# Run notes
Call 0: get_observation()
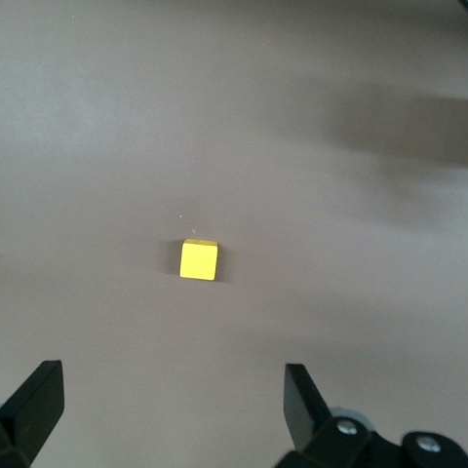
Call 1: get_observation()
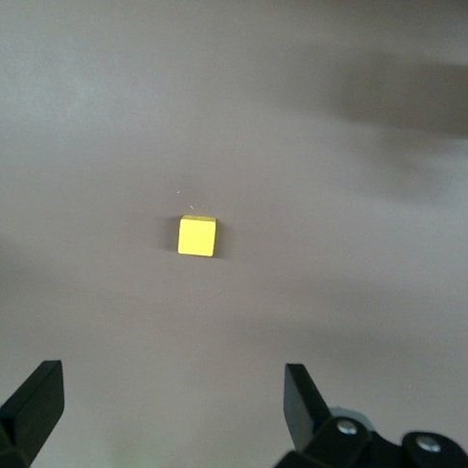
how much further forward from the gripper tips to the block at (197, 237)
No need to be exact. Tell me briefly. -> 0.37 m along the approach axis.
